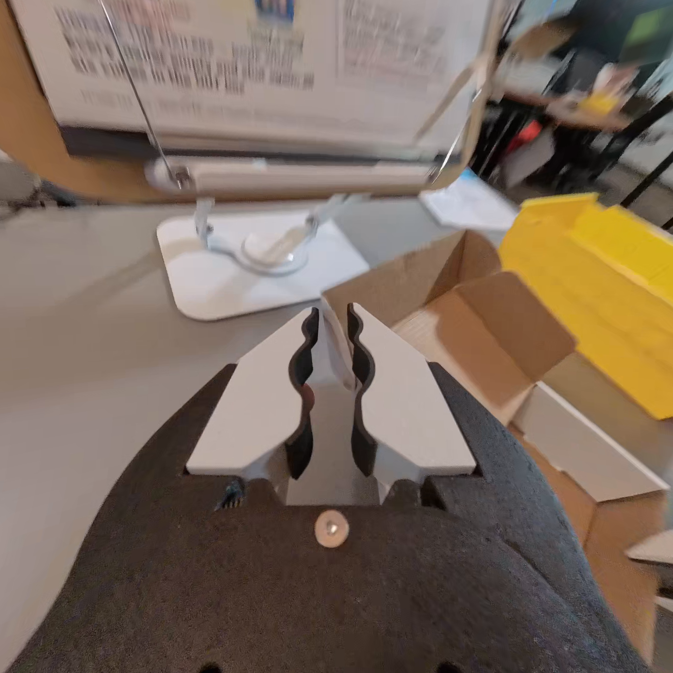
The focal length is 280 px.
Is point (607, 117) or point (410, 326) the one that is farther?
point (607, 117)

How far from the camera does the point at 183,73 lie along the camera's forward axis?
14.1 cm

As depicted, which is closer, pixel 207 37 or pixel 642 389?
pixel 207 37

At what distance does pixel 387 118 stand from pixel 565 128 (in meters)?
4.085

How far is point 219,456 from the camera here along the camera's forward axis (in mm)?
66

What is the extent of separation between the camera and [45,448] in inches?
7.04

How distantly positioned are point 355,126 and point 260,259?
169 millimetres

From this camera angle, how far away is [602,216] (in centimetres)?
44.3

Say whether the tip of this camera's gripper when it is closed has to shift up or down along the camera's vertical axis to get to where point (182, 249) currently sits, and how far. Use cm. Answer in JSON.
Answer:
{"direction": "up", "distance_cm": 8.2}

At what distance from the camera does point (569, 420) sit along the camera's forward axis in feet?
0.745

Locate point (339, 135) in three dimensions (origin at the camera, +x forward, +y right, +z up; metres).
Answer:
(0.191, 0.002, 0.136)

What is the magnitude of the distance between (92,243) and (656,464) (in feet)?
2.002

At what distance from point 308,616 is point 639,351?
0.427 metres

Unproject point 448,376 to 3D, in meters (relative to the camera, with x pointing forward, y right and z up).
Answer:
(0.090, 0.036, -0.013)

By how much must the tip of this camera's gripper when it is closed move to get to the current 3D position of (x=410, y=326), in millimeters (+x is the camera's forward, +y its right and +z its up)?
(66, 57, -6)

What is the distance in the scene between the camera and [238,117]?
0.159 meters

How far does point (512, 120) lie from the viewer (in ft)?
8.506

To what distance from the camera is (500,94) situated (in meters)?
2.094

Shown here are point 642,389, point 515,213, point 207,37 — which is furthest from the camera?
point 515,213

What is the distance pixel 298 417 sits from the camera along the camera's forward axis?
76 millimetres

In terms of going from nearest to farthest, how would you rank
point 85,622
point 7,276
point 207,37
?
point 85,622 < point 207,37 < point 7,276

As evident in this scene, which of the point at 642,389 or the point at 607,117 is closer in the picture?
the point at 642,389

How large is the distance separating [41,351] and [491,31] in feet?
1.401

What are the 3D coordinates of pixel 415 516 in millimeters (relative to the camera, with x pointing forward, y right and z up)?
(52, 14, -33)

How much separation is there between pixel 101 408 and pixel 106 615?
0.208m

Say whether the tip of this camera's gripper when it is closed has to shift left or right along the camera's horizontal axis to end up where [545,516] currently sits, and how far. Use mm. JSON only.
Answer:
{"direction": "right", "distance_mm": 41}

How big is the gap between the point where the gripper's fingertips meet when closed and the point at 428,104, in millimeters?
190
